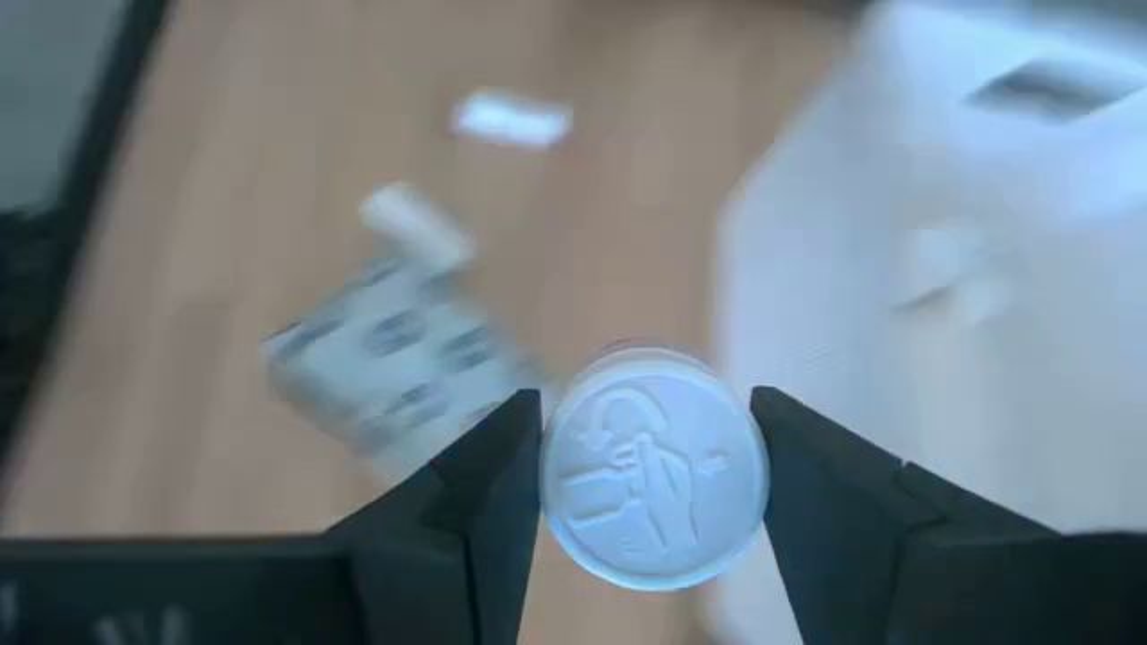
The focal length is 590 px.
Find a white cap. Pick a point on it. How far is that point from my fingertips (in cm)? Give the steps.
Where the fingertips would meet: pixel (627, 421), depth ≈ 10.9 cm
White cap: pixel (649, 468), depth ≈ 8.9 cm
Ahead = object depth - fingertip depth = 8.9 - 10.9 = -2.0 cm
Right of the fingertips ≈ 0.1 cm
Down from the fingertips ≈ 0.4 cm
Distance = √(ahead² + right² + down²) = √((-2.0)² + 0.1² + 0.4²) = 2.0 cm
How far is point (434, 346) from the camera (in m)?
0.371
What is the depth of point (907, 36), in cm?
32.2
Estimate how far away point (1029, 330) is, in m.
0.482
